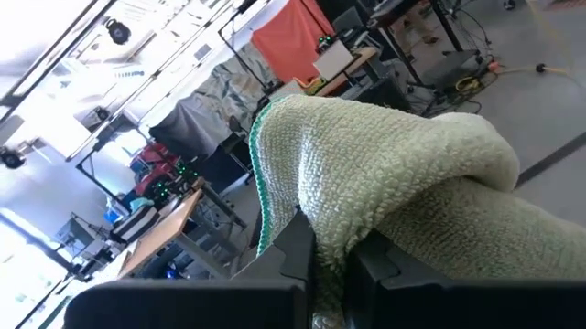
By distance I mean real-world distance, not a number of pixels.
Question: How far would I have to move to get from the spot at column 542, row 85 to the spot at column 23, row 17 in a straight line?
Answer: 4.99 m

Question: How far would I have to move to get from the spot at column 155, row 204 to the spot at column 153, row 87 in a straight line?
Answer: 1.89 m

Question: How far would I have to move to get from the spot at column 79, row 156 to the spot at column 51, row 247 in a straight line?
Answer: 1.18 m

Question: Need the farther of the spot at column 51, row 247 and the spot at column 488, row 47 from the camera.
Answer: the spot at column 51, row 247

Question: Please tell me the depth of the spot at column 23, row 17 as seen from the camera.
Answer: 3.24 m

